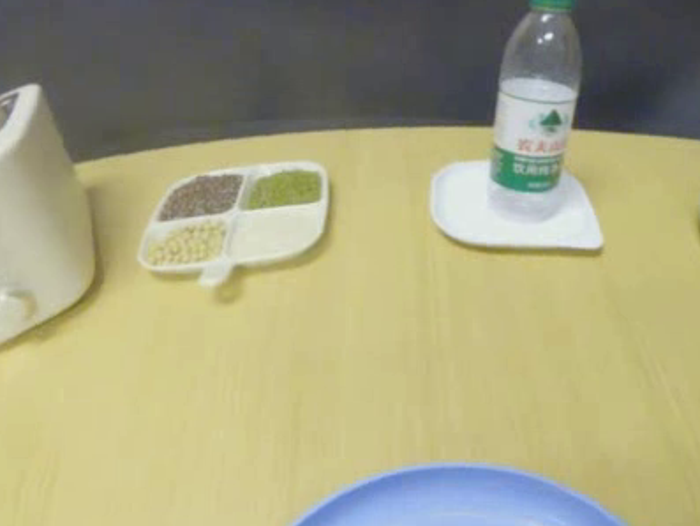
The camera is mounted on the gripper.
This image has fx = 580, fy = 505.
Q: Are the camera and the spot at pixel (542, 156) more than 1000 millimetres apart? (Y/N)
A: N
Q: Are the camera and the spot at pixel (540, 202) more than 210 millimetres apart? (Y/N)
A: Y
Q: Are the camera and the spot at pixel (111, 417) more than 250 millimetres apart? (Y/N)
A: Y
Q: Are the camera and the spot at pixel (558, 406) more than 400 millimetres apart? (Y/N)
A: N
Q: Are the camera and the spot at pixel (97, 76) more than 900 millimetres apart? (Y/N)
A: N
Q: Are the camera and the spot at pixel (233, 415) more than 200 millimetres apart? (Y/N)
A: Y
